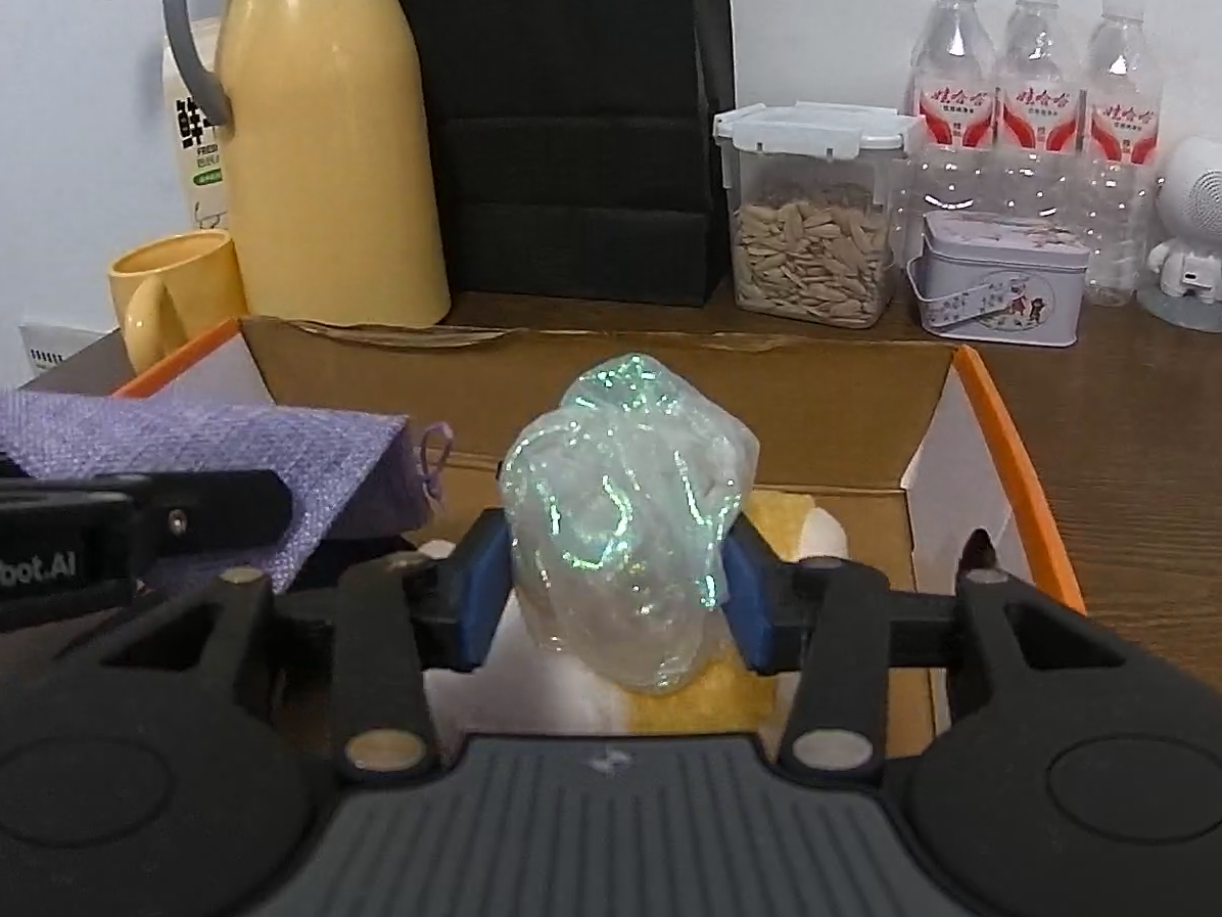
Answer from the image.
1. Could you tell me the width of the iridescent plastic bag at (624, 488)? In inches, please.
1.5 inches
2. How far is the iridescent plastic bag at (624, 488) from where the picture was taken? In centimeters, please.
12.4 centimeters
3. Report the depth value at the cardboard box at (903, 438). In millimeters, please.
287 millimeters
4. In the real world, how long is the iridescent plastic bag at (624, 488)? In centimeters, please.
5.9 centimeters
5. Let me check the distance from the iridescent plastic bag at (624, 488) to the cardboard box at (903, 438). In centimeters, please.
19.9 centimeters
